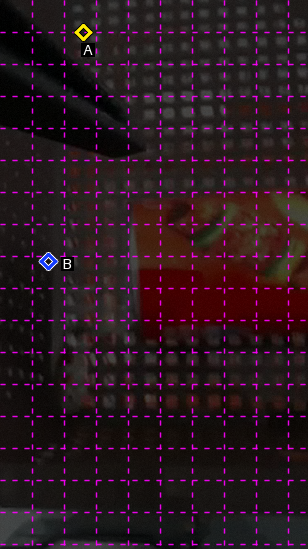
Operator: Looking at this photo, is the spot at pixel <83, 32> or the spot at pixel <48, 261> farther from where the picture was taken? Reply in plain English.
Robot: Of the spot at pixel <83, 32> and the spot at pixel <48, 261>, the one farther from the camera is the spot at pixel <83, 32>.
